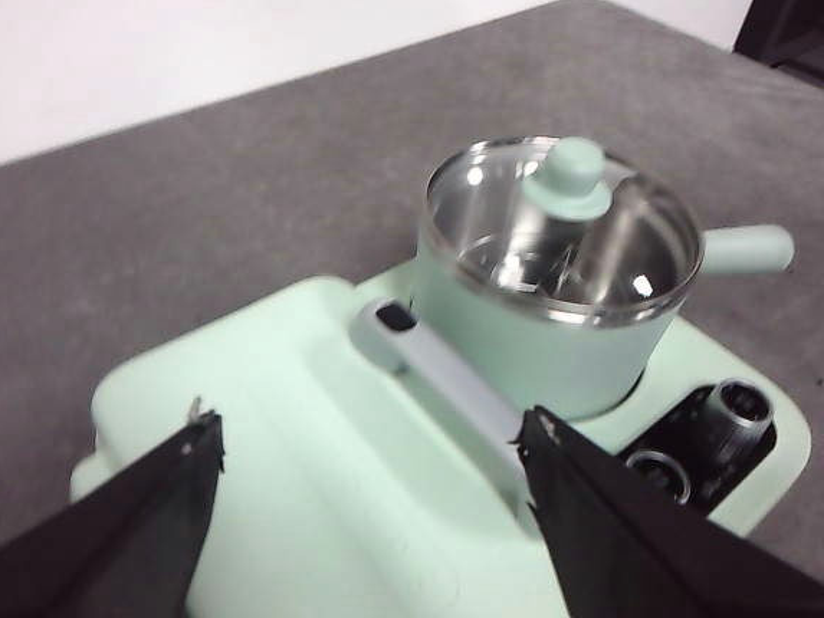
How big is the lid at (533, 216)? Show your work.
Physical size ≈ 15.5 cm
Edges: (431, 182), (695, 270)
Apparent size = √((695 - 431)² + (270 - 182)²) = 278 px
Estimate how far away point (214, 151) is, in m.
0.669
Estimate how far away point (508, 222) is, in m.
0.437
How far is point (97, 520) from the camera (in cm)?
8.4
